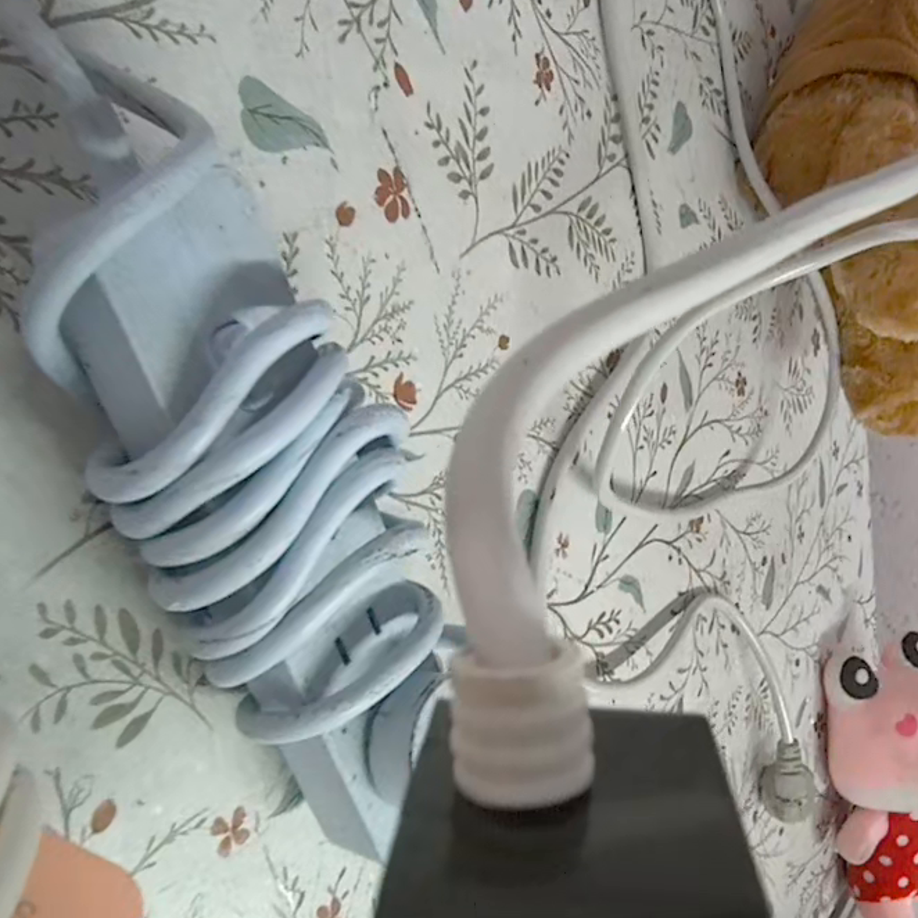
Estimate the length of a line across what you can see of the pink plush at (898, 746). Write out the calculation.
Real span: about 17.8 cm
Opposite edges: (888, 649), (915, 901)
Span in pixels = sqrt((915 - 888)^2 + (901 - 649)^2) = 253 px
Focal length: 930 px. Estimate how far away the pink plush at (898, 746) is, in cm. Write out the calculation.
Depth = focal length * real span / span in pixels = 930 * 17.8 / 253 = 65.4 cm
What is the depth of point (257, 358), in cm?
19.1
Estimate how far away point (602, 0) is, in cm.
36.7
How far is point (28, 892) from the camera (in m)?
0.155
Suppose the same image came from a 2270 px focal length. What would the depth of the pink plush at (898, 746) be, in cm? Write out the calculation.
Depth = focal length * real span / span in pixels = 2270 * 17.8 / 253 = 159.7 cm
